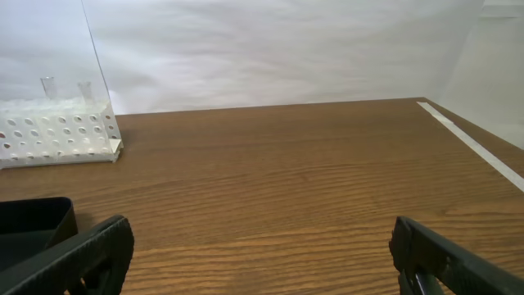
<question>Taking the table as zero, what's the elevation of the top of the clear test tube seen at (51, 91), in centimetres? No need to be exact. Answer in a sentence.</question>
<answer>Its top is 12 centimetres up.</answer>
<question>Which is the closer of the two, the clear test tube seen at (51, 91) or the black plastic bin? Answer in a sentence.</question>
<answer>The black plastic bin sits closer.</answer>
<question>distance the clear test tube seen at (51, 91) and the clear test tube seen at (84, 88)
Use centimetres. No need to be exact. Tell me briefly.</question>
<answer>roughly 5 centimetres</answer>
